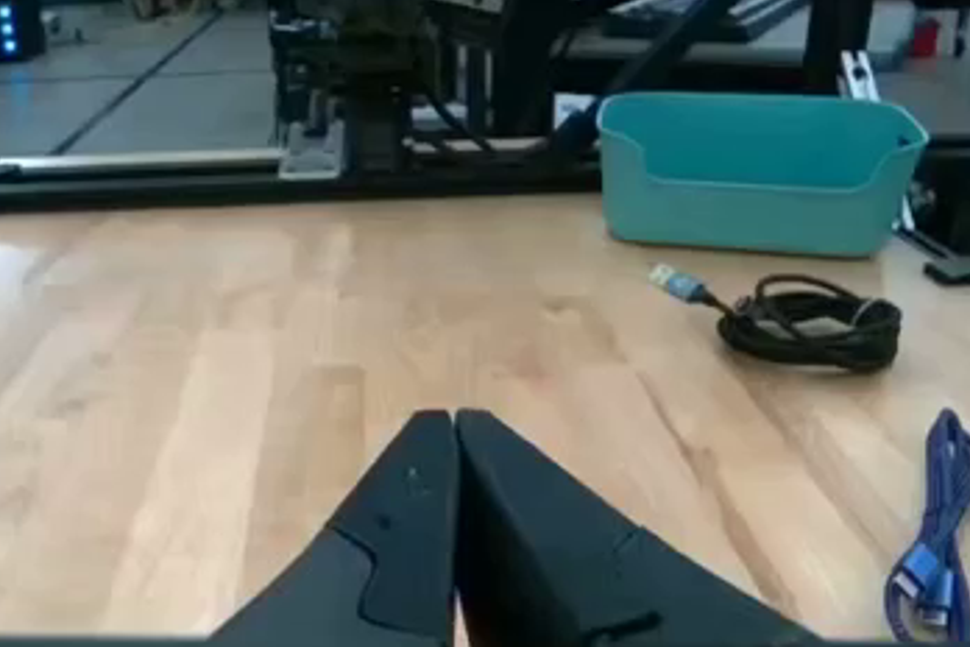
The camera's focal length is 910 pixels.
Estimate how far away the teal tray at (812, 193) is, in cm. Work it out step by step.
True span ≈ 18.4 cm
Edge pixels: (603, 162), (906, 181)
Apparent span = √((906 − 603)² + (181 − 162)²) = 304 px
Distance = focal length × true span / apparent span = 910 × 18.4 / 304 = 55.1 cm
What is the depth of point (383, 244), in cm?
64.6
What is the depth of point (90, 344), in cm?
51.7
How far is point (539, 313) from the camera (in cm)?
53.4
